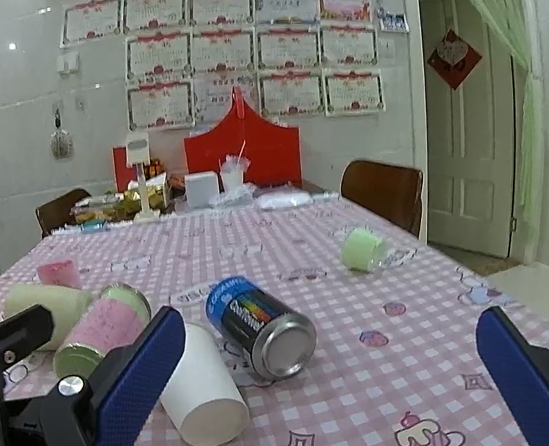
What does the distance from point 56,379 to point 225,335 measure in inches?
7.73

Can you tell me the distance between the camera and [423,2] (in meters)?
2.070

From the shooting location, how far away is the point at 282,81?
1.423 metres

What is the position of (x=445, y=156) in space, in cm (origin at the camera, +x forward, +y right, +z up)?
(231.0, 117.4, 46.1)

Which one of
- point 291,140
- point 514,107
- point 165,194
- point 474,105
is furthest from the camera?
point 474,105

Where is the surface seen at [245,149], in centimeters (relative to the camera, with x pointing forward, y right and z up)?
(124.9, -10.4, 25.3)

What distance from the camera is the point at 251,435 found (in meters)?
0.244

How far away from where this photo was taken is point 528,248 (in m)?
1.900

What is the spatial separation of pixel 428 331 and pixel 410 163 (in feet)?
4.636

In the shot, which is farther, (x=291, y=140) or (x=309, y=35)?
(x=309, y=35)

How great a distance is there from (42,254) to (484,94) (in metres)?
2.396

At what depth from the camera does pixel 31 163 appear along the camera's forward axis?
1.305 meters

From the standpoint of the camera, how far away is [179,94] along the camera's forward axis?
4.473ft

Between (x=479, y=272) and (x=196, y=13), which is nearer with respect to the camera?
(x=196, y=13)

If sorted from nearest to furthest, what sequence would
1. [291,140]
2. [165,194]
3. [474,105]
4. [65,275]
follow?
[65,275] < [165,194] < [291,140] < [474,105]

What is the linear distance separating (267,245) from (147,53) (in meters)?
1.078

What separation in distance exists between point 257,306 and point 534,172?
2.167 meters

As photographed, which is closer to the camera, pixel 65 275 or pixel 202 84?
pixel 65 275

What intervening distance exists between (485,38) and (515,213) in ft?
3.797

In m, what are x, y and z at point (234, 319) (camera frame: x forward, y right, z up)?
(0.320, -0.037, -0.086)

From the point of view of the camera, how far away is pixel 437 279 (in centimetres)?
45.5

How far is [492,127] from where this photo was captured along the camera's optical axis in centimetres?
195.6

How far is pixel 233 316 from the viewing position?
323 mm
